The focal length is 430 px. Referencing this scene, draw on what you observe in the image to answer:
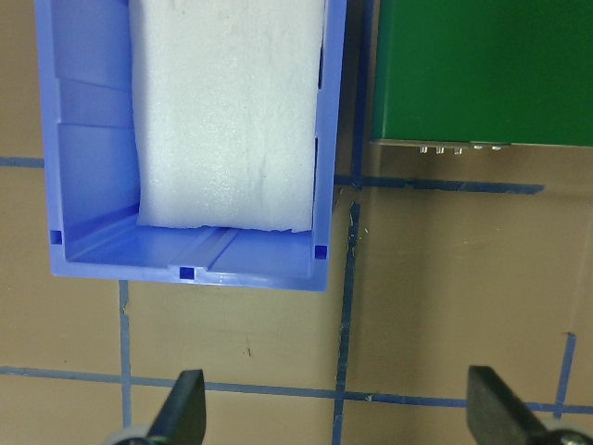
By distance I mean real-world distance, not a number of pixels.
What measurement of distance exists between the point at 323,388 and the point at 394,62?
34.1 centimetres

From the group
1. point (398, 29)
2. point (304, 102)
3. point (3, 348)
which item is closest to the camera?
point (398, 29)

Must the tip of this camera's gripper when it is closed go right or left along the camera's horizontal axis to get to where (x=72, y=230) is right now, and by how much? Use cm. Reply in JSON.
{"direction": "left", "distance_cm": 18.0}

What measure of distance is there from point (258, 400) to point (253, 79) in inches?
13.40

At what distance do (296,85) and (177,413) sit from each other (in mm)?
319

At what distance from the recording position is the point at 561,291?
0.443 m

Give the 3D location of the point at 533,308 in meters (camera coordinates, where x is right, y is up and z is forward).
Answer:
(0.244, -0.088, 0.447)

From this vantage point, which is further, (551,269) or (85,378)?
(85,378)

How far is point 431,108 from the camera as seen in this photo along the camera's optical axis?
34.3 cm

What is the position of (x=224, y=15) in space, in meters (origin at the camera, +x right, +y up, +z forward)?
(-0.065, 0.182, 0.373)

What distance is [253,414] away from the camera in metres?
0.485

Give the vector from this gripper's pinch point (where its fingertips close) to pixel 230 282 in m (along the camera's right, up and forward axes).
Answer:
(-0.062, 0.016, 0.147)

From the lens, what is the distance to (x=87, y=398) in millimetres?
490

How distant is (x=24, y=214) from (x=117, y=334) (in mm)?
159

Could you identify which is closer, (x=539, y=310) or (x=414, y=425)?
(x=539, y=310)

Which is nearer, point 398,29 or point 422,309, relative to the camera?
point 398,29

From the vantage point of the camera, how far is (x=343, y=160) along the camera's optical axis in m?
0.425

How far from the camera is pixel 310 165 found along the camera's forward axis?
1.296ft

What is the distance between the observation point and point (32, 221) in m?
0.451

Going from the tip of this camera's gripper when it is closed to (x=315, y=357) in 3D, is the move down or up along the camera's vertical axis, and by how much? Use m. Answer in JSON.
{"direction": "down", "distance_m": 0.087}

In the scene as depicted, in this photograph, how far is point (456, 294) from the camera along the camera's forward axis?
44.7cm

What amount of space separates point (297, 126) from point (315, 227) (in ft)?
0.418

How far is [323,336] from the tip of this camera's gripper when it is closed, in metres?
0.309

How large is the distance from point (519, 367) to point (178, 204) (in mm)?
395

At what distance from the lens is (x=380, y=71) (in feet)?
1.131

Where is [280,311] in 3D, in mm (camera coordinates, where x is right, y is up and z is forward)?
(-20, -93, 459)

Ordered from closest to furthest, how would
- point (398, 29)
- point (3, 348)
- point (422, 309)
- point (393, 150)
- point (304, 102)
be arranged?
point (398, 29) < point (304, 102) < point (393, 150) < point (422, 309) < point (3, 348)
